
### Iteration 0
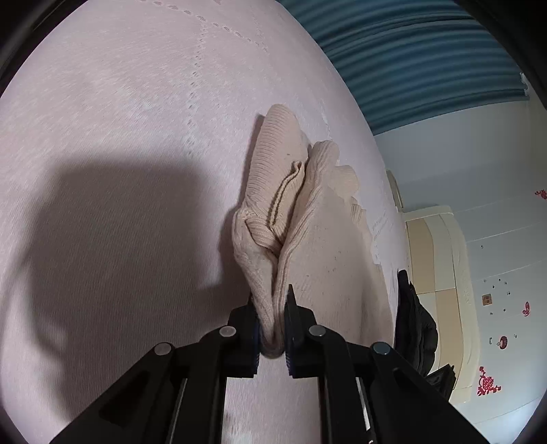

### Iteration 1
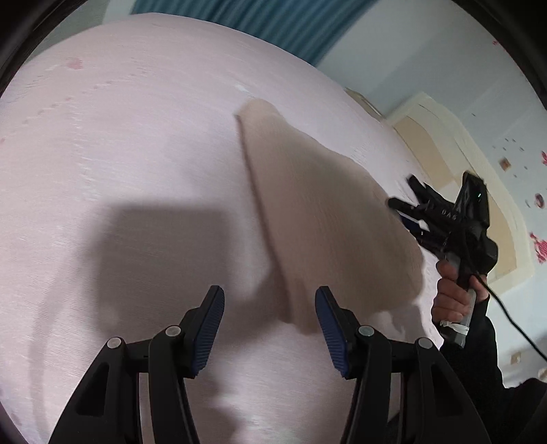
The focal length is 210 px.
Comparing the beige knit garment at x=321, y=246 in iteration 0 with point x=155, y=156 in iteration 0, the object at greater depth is the beige knit garment at x=321, y=246 in iteration 0.
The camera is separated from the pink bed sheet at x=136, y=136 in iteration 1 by one hundred sixty-six millimetres.
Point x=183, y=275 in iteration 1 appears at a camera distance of one hundred thirty-nine millimetres.
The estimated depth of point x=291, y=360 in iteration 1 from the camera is one hundred forty-eight millimetres.
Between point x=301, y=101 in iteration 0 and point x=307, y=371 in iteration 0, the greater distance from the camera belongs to point x=301, y=101 in iteration 0.
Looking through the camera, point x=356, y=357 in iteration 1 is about sixty-five millimetres away.
